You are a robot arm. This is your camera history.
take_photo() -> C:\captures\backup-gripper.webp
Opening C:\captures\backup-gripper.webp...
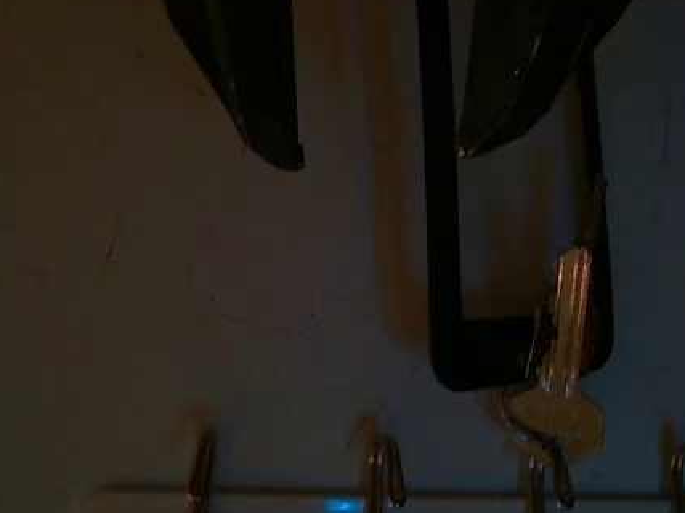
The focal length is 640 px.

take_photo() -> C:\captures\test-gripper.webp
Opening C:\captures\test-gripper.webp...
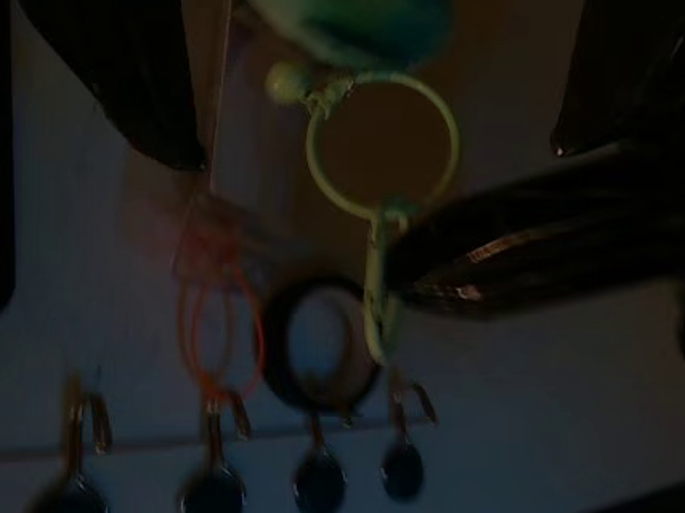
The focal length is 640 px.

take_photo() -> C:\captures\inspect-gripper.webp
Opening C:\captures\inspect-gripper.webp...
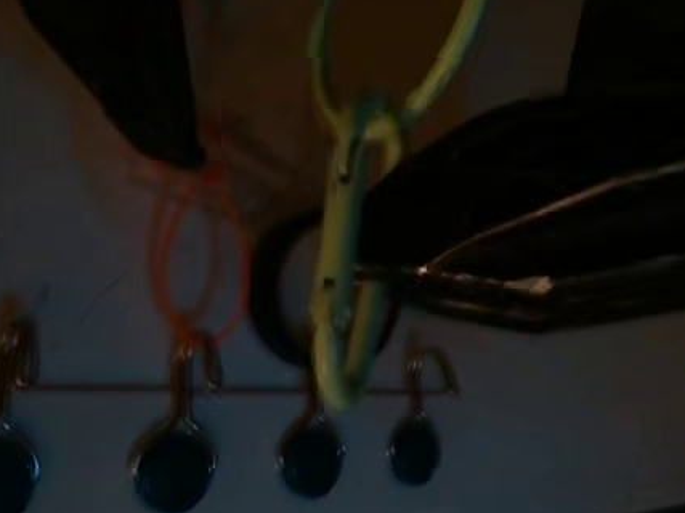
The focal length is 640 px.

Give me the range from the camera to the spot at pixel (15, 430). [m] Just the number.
0.128

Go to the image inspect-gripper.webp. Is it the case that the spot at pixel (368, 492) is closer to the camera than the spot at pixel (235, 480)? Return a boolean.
False

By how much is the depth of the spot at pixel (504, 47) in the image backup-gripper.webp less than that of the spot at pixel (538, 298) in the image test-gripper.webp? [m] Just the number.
0.060

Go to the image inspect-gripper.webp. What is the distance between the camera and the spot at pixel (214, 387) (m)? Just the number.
0.155

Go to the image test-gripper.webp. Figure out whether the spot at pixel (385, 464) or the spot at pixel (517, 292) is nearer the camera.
spot at pixel (517, 292)

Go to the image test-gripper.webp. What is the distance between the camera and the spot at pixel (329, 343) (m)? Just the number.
0.205

